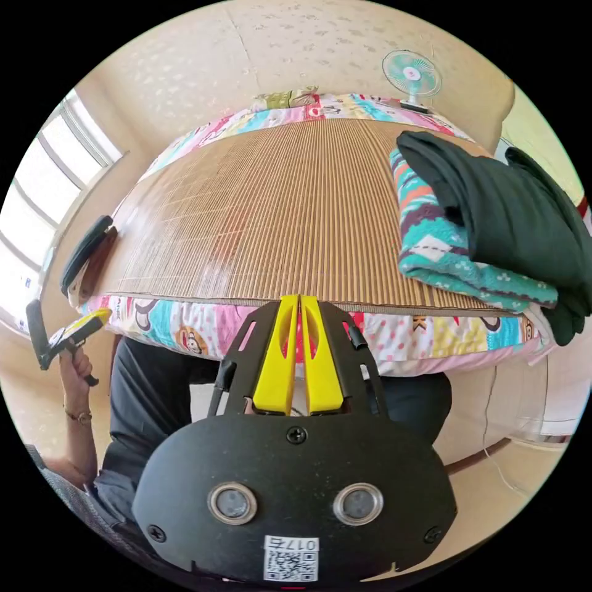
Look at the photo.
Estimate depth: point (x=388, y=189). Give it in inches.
Looks like 10.6 inches.

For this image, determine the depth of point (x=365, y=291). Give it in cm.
Close to 20.9 centimetres.

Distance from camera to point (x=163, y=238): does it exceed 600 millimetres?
no

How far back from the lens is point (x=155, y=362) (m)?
I'd say 0.357 metres.

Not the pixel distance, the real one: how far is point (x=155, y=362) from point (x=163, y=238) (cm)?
roughly 32.1 centimetres

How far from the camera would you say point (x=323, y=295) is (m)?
It's about 0.218 metres away.

